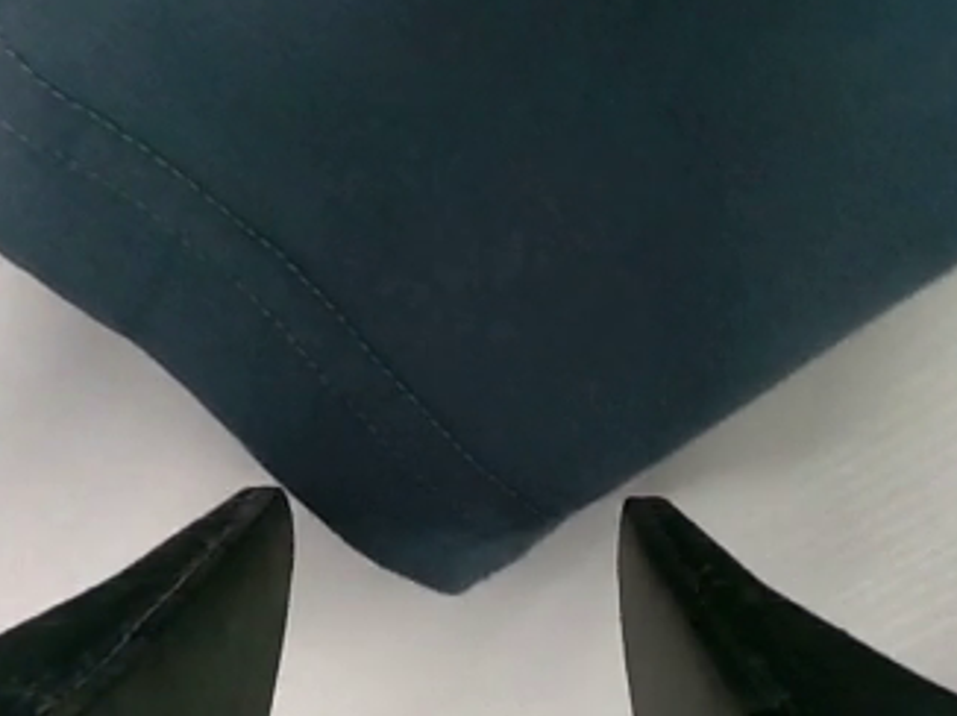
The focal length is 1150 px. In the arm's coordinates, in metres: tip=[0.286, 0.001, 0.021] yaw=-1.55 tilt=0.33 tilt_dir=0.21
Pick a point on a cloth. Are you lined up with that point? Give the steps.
Cloth: pixel (485, 60)
Going straight down, the gripper lands at: (456, 501)
Error right in the picture ≈ 0.004 m
Error up in the picture ≈ 0.059 m
Picture right, in the arm's axes = (cos(yaw), sin(yaw)) = (cos(-1.55), sin(-1.55)) = (0.021, -1.000)
Picture up, in the arm's axes = (-sin(yaw), cos(yaw)) = (1.000, 0.021)
Move = error right * picture right + error up * picture up = 0.004 * (0.021, -1.000) + 0.059 * (1.000, 0.021) = (0.059, -0.003) m
New position = tip + move = (0.286, 0.001) + (0.059, -0.003) = (0.345, -0.002) m
Length of the move = sqrt(0.059^2 + (-0.003)^2) = 0.059 m
Lined up (within 0.02 m)? 0.059 >= 0.02, so no
